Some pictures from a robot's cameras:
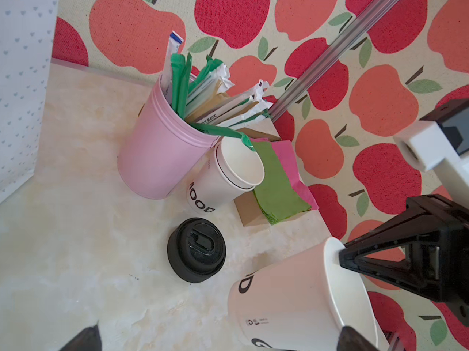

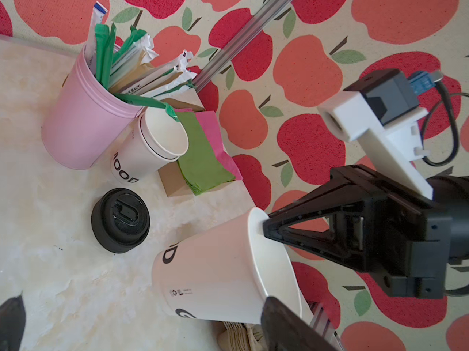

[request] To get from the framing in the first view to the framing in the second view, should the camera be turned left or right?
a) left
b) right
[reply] b) right
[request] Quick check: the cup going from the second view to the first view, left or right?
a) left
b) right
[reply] b) right
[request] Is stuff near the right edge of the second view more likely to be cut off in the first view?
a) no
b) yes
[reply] b) yes
